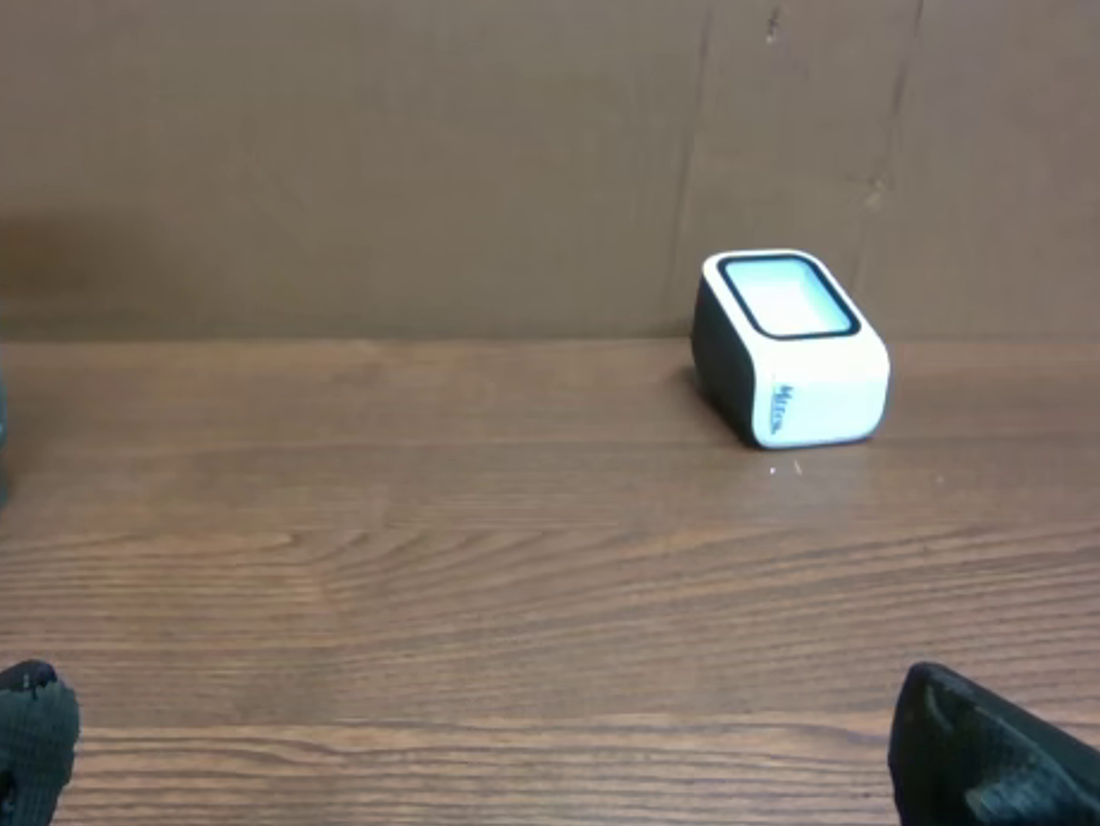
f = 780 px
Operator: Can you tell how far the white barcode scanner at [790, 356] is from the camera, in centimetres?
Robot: Depth: 45.7 cm.
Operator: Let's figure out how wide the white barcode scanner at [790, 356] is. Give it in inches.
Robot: Probably around 4.7 in.
